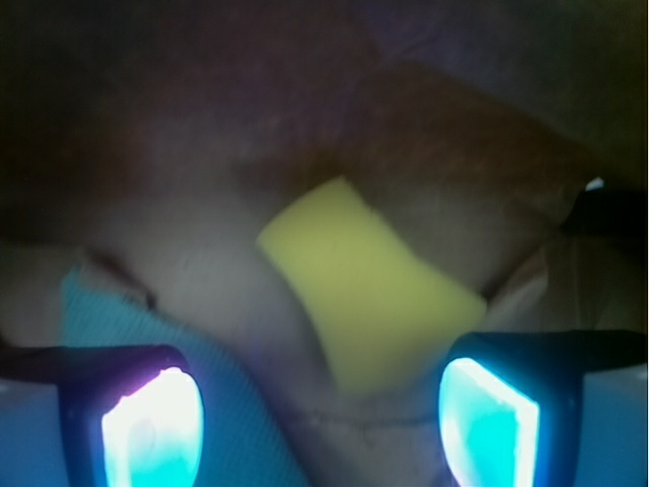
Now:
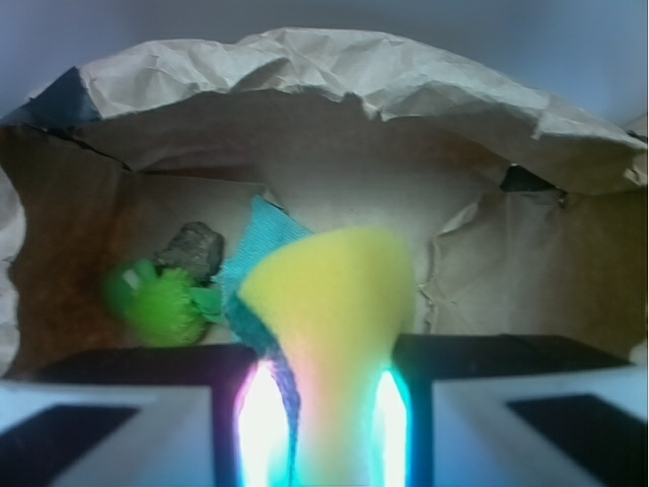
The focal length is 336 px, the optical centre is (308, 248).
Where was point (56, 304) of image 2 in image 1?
out of view
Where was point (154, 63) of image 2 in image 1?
out of view
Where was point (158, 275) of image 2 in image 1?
out of view
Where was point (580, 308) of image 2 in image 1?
out of view
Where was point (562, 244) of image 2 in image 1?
out of view
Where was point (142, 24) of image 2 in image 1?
out of view
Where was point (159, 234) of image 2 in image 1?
out of view
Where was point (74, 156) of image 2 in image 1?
out of view
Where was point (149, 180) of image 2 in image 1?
out of view
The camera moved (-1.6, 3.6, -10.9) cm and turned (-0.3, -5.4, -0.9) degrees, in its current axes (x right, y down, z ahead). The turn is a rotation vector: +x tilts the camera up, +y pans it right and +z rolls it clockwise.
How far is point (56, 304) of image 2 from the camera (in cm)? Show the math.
In image 1: out of view, so can't triangulate
Depth by eye: about 16.9 cm
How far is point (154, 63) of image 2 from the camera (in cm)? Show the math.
In image 1: out of view, so can't triangulate
Depth by eye: about 10.7 cm
